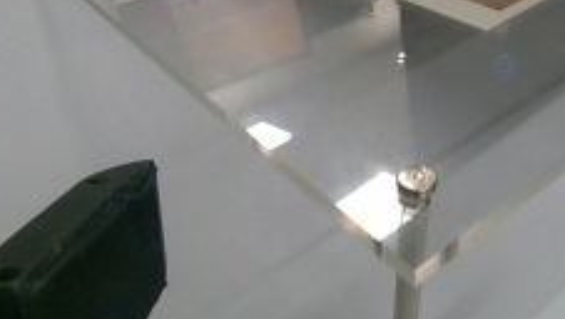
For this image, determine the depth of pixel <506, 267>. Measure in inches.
6.5
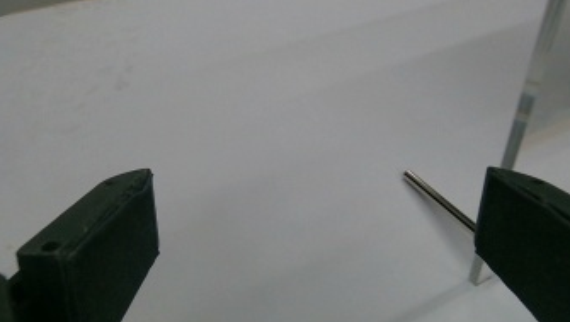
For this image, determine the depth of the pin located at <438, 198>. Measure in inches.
8.1
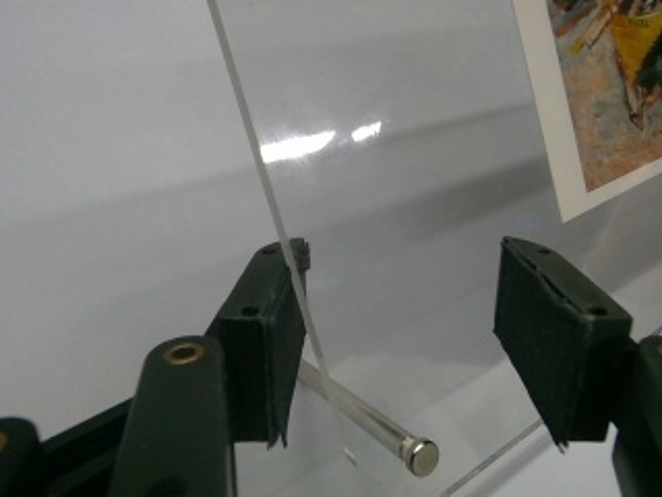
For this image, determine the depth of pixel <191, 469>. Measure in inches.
2.0
